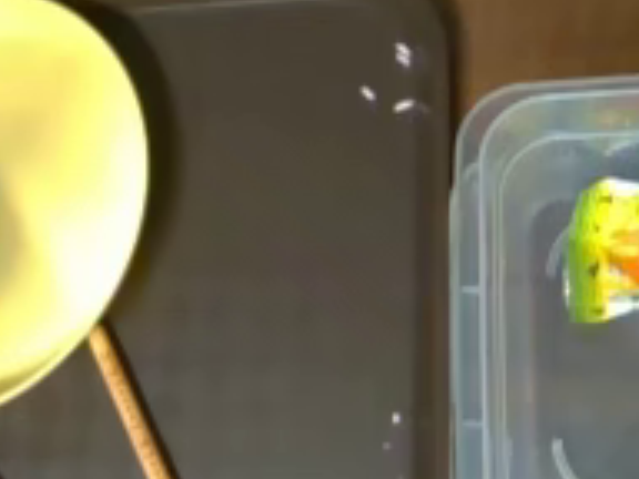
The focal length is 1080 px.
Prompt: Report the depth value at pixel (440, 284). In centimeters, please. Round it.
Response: 40 centimeters

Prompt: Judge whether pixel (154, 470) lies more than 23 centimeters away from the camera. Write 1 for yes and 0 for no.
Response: 1

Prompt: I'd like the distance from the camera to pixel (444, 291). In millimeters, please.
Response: 398 millimeters

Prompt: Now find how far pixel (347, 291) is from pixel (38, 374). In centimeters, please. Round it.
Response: 12 centimeters

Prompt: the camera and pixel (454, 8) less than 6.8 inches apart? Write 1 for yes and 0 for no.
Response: 0

